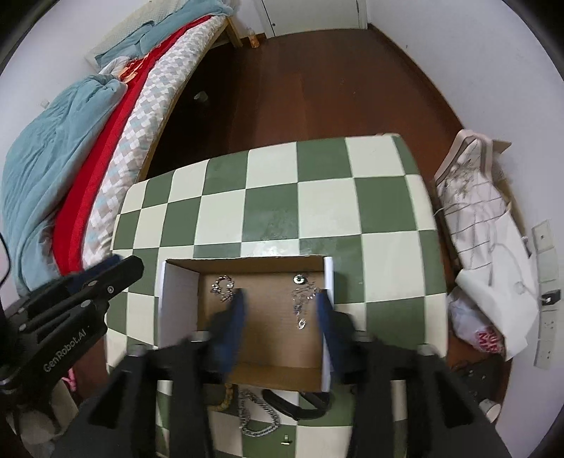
est. distance the spot at (190, 155) to the green-and-white checkered table at (317, 208) (cm) = 99.6
the green-and-white checkered table at (317, 208) depth (cm) = 27.4
Distance (the spot at (380, 215), the spot at (416, 216)) (cm) = 5.0
depth reading for the spot at (263, 104) (cm) = 101.3
